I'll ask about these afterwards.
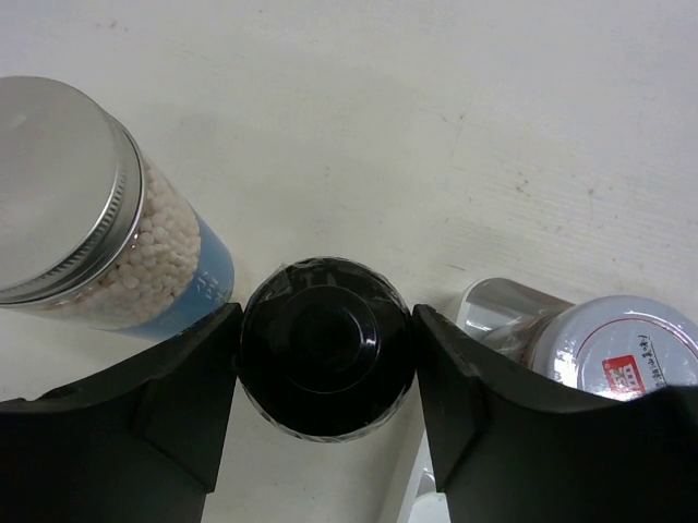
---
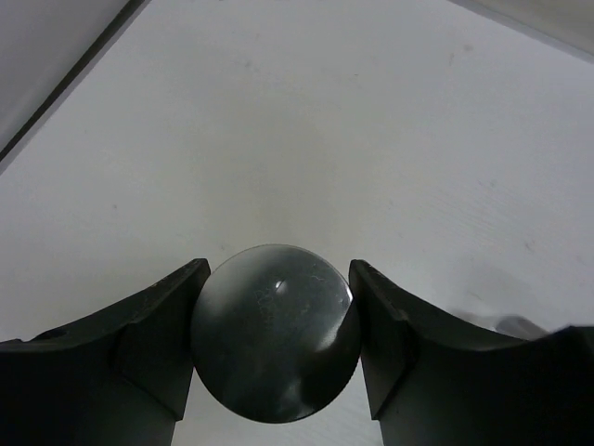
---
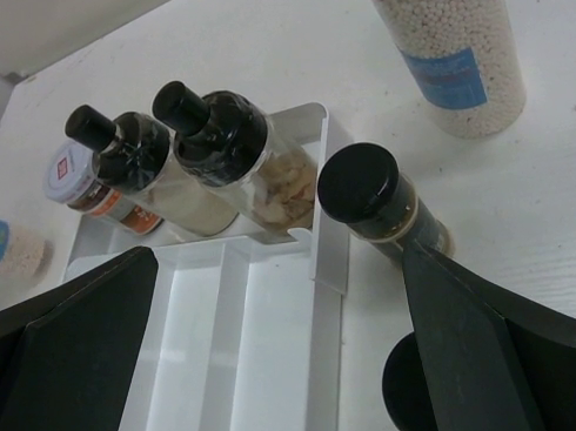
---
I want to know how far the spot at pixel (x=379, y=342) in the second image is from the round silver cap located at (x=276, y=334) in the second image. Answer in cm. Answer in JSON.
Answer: {"answer_cm": 2.9}
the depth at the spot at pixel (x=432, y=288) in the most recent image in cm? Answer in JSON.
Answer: {"answer_cm": 11.8}
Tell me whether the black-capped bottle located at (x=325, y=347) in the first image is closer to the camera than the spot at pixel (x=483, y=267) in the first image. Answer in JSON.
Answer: {"answer": true}
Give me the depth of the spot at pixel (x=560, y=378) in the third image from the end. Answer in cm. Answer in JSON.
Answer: {"answer_cm": 13.8}
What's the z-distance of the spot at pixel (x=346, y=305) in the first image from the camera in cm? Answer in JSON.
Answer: {"answer_cm": 12.5}
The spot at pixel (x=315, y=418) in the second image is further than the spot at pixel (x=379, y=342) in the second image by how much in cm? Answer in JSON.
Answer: {"answer_cm": 16.0}
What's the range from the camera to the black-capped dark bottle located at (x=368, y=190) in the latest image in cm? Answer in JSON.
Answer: {"answer_cm": 20.9}
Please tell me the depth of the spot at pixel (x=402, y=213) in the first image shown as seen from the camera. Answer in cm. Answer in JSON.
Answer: {"answer_cm": 25.7}
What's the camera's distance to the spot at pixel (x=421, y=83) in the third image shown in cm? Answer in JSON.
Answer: {"answer_cm": 27.0}
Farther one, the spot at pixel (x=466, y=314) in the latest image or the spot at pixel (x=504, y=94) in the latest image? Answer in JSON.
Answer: {"answer": "spot at pixel (x=504, y=94) in the latest image"}
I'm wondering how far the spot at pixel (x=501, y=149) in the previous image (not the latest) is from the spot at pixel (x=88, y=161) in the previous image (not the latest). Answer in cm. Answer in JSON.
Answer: {"answer_cm": 37.0}
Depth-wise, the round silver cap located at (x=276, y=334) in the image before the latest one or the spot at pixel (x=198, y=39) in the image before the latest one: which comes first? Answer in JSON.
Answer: {"answer": "round silver cap located at (x=276, y=334) in the image before the latest one"}
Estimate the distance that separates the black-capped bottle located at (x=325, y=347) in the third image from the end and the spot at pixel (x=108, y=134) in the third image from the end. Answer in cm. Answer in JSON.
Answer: {"answer_cm": 7.9}
